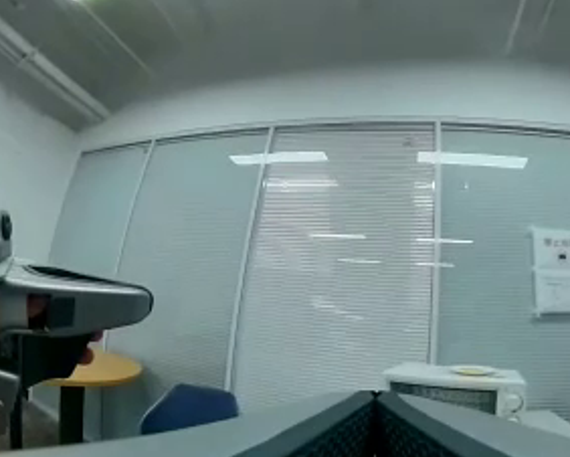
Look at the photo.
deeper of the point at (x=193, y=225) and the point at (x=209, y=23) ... point at (x=209, y=23)
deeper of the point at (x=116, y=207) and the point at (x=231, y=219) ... point at (x=116, y=207)
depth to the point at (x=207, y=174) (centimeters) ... 212
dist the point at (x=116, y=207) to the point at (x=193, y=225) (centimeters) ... 85
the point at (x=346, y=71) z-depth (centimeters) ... 194
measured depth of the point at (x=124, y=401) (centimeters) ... 188
